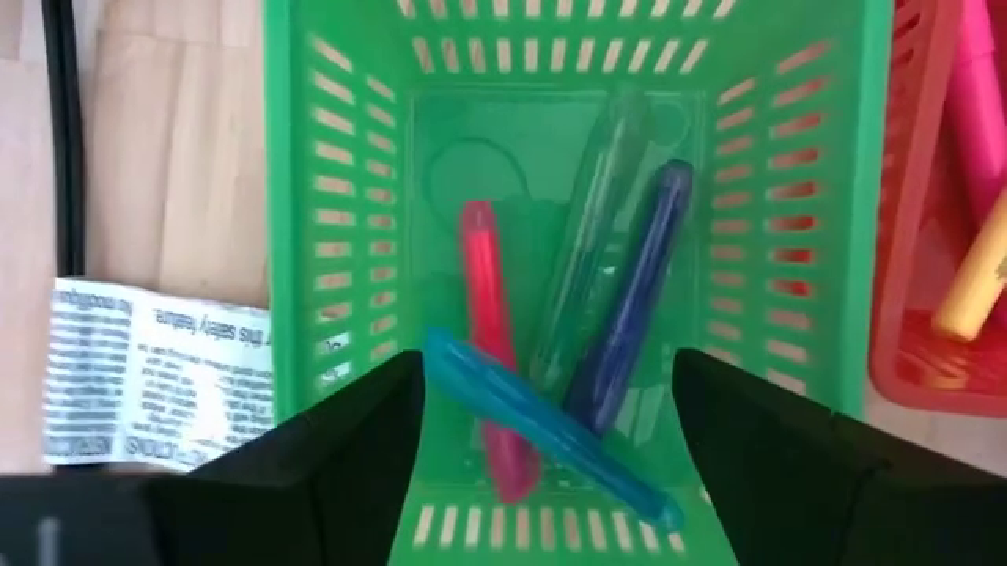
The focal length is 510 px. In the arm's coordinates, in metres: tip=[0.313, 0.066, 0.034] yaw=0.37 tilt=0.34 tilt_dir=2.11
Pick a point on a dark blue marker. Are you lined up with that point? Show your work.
Dark blue marker: pixel (642, 283)
Spot straight below the gripper: (550, 350)
Error right in the image ≈ 0.025 m
Error up in the image ≈ 0.020 m
Image right, in the arm's axes = (cos(yaw), sin(yaw)) = (cos(0.37), sin(0.37)) = (0.932, 0.362)
Image up, in the arm's axes = (-sin(yaw), cos(yaw)) = (-0.362, 0.932)
Move = error right * image right + error up * image up = 0.025 * (0.932, 0.362) + 0.020 * (-0.362, 0.932) = (0.016, 0.028) m
Target = tip + move = (0.313, 0.066) + (0.016, 0.028) = (0.329, 0.094) m
Length of the move = sqrt(0.016^2 + 0.028^2) = 0.032 m
Lined up (within 0.02 m)? 0.032 >= 0.02, so no
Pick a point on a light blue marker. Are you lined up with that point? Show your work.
Light blue marker: pixel (543, 428)
Spot straight below the gripper: (550, 350)
Error right in the image ≈ -0.003 m
Error up in the image ≈ -0.018 m
Image right, in the arm's axes = (cos(yaw), sin(yaw)) = (cos(0.37), sin(0.37)) = (0.932, 0.362)
Image up, in the arm's axes = (-sin(yaw), cos(yaw)) = (-0.362, 0.932)
Move = error right * image right + error up * image up = -0.003 * (0.932, 0.362) + (-0.018) * (-0.362, 0.932) = (0.004, -0.018) m
Target = tip + move = (0.313, 0.066) + (0.004, -0.018) = (0.317, 0.048) m
Length of the move = sqrt(0.004^2 + (-0.018)^2) = 0.018 m
Lined up (within 0.02 m)? 0.018 < 0.02, so yes
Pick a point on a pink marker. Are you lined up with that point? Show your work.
Pink marker: pixel (485, 299)
Spot straight below the gripper: (550, 350)
Error right in the image ≈ -0.019 m
Error up in the image ≈ 0.016 m
Image right, in the arm's axes = (cos(yaw), sin(yaw)) = (cos(0.37), sin(0.37)) = (0.932, 0.362)
Image up, in the arm's axes = (-sin(yaw), cos(yaw)) = (-0.362, 0.932)
Move = error right * image right + error up * image up = -0.019 * (0.932, 0.362) + 0.016 * (-0.362, 0.932) = (-0.024, 0.008) m
Target = tip + move = (0.313, 0.066) + (-0.024, 0.008) = (0.289, 0.074) m
Length of the move = sqrt((-0.024)^2 + 0.008^2) = 0.025 m
Lined up (within 0.02 m)? 0.025 >= 0.02, so no
